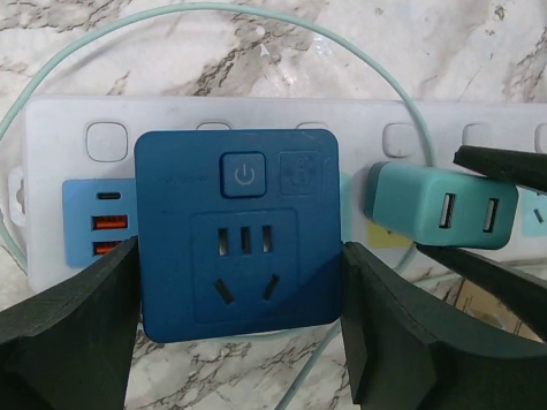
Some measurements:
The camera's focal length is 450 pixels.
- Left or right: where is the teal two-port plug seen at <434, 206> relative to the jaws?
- right
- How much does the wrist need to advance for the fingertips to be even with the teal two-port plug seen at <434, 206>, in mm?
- 15 mm
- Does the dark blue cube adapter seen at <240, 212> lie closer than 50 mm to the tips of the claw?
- yes
